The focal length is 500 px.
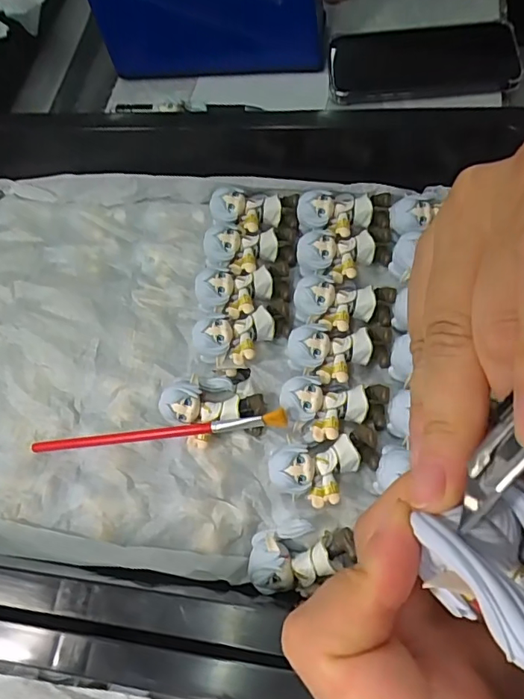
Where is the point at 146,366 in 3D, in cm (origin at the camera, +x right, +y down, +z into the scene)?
(-7.6, 1.1, 33.0)

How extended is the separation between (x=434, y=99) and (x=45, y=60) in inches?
15.10

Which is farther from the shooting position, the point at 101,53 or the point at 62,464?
the point at 101,53

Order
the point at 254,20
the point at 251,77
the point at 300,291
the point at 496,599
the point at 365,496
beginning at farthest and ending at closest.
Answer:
1. the point at 251,77
2. the point at 254,20
3. the point at 300,291
4. the point at 365,496
5. the point at 496,599

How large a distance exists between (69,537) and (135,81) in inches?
16.19

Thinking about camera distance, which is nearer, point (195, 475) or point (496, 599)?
point (496, 599)

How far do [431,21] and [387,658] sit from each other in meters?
0.61

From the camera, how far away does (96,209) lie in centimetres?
39.4

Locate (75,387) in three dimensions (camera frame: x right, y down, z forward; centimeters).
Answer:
(-12.3, 2.5, 32.9)

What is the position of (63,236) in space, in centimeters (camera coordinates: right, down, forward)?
(-15.3, -8.7, 38.6)

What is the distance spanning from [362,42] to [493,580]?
0.49 metres

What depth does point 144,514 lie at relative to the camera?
0.30 m

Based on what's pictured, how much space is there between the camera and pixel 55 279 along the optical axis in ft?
1.18

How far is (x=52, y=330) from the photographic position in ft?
1.10

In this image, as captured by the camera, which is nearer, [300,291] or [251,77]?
[300,291]

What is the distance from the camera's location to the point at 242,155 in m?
0.36

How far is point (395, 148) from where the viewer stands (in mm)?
349

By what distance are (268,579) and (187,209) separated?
265 millimetres

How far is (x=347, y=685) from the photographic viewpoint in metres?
0.10

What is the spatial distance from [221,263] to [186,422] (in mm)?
114

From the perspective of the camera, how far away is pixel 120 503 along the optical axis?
0.983 ft

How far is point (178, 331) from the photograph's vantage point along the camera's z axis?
13.60 inches

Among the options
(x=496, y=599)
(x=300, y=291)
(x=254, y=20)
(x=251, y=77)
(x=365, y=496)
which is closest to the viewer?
(x=496, y=599)
